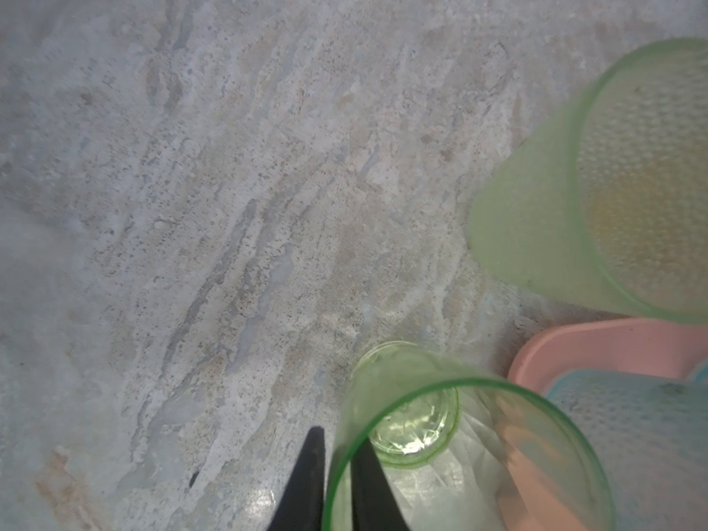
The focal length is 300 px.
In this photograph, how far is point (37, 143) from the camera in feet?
0.46

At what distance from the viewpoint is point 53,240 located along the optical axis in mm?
139

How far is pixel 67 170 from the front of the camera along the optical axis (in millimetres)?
141

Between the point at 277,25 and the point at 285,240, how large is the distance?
10.6cm

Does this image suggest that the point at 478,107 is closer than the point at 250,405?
No

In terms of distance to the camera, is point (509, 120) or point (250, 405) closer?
point (250, 405)

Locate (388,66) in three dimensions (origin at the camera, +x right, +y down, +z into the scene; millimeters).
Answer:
(18, -100, 163)

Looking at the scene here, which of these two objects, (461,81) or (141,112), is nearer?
(141,112)

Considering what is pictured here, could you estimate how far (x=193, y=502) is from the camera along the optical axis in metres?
0.14

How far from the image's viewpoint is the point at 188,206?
147mm

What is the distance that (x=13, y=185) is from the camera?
138 millimetres

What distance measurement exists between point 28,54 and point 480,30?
0.766 feet

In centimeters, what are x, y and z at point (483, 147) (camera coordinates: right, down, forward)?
(7.0, -6.0, 16.7)

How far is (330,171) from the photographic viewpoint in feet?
0.51

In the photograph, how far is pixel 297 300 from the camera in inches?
5.95

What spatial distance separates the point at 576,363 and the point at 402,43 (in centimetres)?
18.2

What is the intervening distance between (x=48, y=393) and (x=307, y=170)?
0.16m
